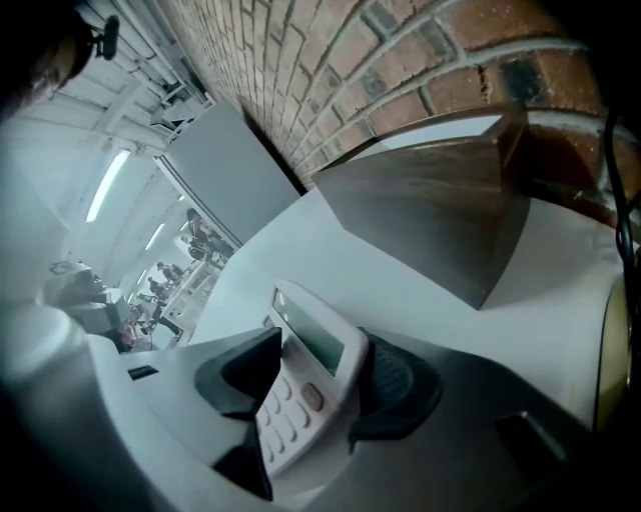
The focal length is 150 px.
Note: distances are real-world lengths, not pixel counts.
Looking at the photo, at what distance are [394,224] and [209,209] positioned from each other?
99.4cm

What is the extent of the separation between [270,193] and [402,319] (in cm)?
92.5

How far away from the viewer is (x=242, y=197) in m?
0.810

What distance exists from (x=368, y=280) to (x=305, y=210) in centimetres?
39.4

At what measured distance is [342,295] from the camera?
0.149 metres

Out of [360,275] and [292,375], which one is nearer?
[292,375]

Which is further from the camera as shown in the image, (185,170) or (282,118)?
(185,170)

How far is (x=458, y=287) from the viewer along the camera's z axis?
7.6 centimetres

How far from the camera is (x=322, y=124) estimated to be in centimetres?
31.7

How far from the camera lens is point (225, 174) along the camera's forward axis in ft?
2.402

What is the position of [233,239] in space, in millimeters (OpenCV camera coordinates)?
(-531, -83, 879)

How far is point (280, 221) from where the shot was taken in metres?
0.590

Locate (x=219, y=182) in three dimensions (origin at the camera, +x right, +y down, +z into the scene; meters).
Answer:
(-0.566, -0.404, 0.737)

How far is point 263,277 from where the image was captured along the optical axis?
0.982 ft

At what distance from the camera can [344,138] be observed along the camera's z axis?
0.298 meters

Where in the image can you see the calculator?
[309,346]

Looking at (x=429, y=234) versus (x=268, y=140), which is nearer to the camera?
(x=429, y=234)

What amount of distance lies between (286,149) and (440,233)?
2.764 ft
